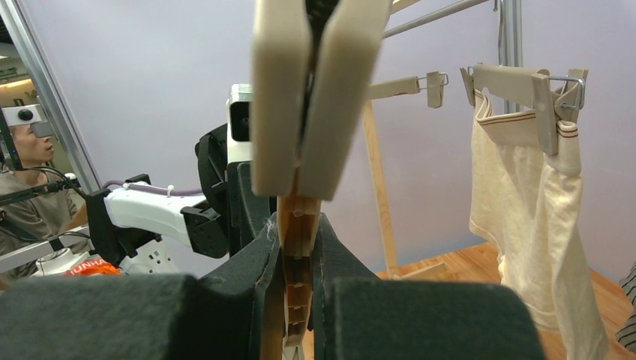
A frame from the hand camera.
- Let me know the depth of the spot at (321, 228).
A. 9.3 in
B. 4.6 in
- B.
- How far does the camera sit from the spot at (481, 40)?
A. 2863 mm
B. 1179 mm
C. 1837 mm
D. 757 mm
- D.
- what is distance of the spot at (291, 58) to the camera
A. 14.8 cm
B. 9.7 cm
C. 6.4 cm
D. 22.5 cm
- C.
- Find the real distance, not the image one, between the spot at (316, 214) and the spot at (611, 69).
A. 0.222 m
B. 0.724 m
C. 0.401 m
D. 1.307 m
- B.
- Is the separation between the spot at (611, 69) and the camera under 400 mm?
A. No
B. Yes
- A.
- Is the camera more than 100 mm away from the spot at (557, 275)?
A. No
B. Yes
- B.
